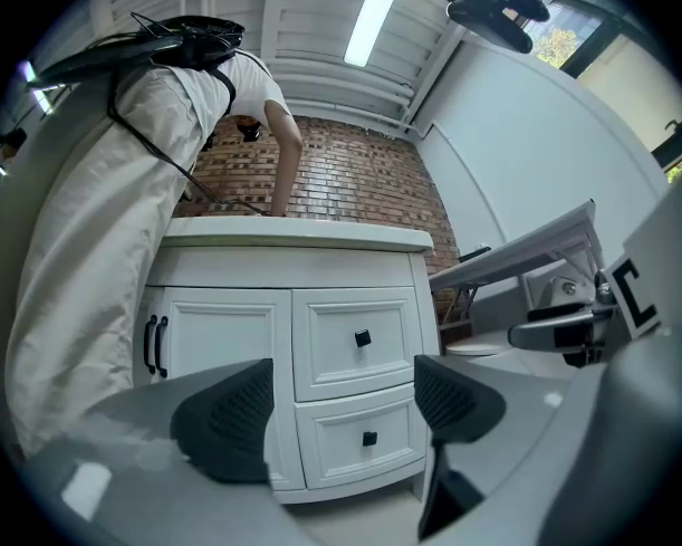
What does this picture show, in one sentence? It shows a gripper's view of a white cabinet with doors and drawers while someone in light clothing bends over it.
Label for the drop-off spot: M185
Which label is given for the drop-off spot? The drop-off spot is labelled M185.
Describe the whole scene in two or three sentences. A wide-angle view looks past two dark gripper pads toward a white cabinet with black hardware, standing in front of a brick wall. On the left, a person in a white top and pale trousers leans over the cabinet with one arm reaching down to its top. A tilted white table-like surface and a plain pale wall are on the right, with a bright light overhead.
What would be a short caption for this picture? Person leaning over a white cabinet
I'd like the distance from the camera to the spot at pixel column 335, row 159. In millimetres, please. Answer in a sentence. The spot at pixel column 335, row 159 appears at a camera distance of 1121 mm.
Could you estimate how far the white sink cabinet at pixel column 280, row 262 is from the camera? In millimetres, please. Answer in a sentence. The white sink cabinet at pixel column 280, row 262 is at a depth of 347 mm.
